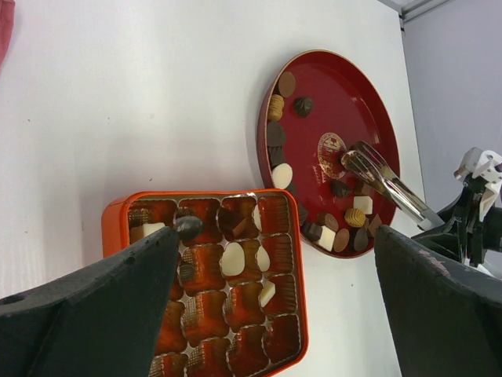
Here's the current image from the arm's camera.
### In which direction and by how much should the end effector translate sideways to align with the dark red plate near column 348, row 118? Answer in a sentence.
The lateral shift required before the jaws line up with the dark red plate near column 348, row 118 is 11.7 cm to the right.

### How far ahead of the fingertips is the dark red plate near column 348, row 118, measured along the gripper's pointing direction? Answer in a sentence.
The along-axis distance from the fingertips to the dark red plate near column 348, row 118 works out to 35.7 cm.

